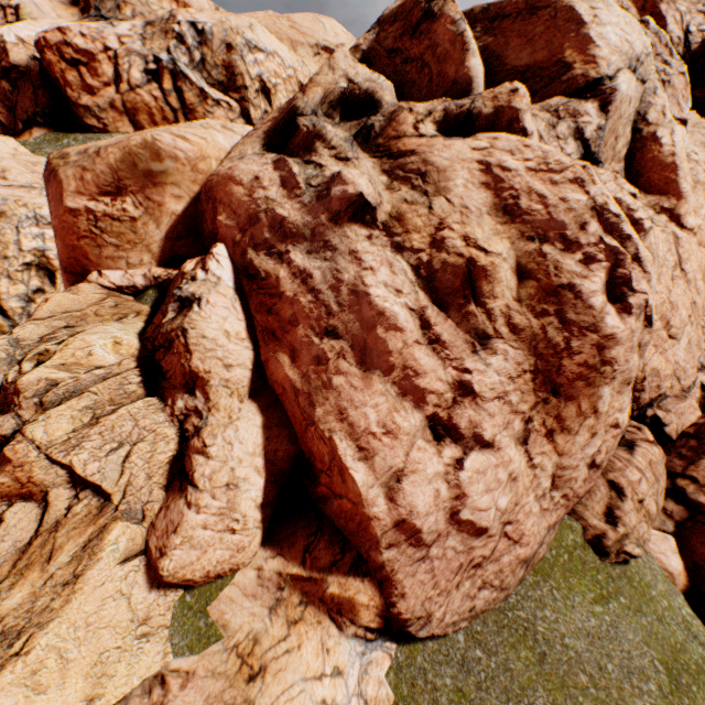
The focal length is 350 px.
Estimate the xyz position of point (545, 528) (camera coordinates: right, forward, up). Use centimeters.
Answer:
(305, 556, -277)

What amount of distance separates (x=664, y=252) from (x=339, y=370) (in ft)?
27.5

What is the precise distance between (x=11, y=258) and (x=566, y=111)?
75.9 feet

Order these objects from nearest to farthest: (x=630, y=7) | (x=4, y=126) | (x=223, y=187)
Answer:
(x=223, y=187) → (x=630, y=7) → (x=4, y=126)

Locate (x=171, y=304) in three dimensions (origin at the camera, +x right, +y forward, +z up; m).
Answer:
(-3.11, 6.04, 0.82)

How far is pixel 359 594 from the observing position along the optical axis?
488 centimetres

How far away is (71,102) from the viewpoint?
47094 mm

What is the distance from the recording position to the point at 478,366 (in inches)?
198

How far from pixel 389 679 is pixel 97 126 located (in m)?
64.8

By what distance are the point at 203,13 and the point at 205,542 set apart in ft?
227

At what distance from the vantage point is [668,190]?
28.5ft

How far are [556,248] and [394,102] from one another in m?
4.58

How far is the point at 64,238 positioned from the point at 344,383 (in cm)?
654

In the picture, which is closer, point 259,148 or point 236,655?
point 236,655

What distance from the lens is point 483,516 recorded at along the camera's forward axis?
490cm

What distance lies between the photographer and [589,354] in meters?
4.89

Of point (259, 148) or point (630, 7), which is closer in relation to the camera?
point (259, 148)

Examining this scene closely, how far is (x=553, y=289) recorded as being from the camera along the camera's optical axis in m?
5.05

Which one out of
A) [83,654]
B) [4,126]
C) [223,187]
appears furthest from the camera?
[4,126]

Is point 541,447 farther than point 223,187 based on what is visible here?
No

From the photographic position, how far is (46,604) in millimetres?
4648

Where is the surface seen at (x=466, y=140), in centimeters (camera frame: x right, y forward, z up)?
(201, 621, 374)

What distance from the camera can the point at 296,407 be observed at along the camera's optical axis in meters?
5.59
